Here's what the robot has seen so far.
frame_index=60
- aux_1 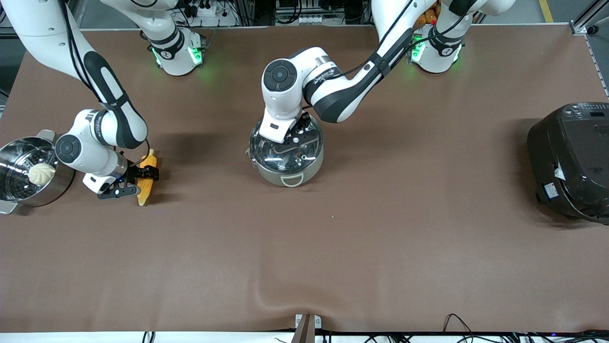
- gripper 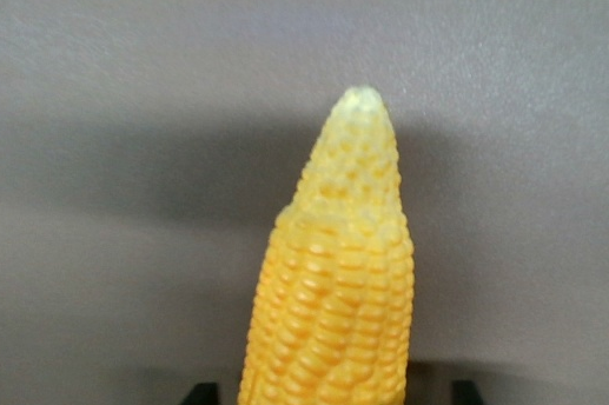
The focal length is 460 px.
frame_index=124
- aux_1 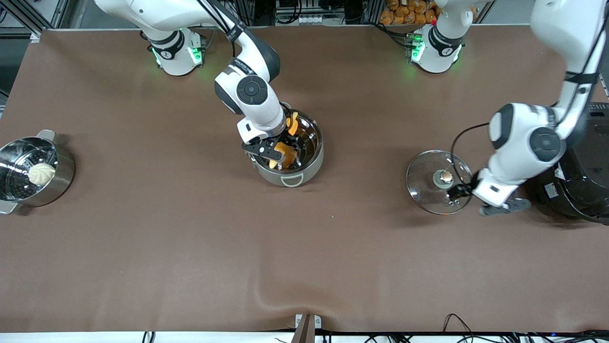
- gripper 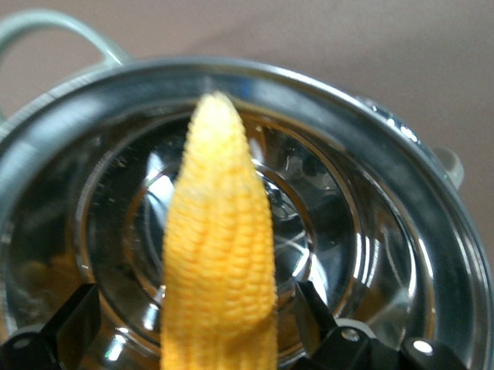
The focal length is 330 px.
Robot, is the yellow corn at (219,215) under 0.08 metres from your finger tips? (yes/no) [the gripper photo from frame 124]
yes
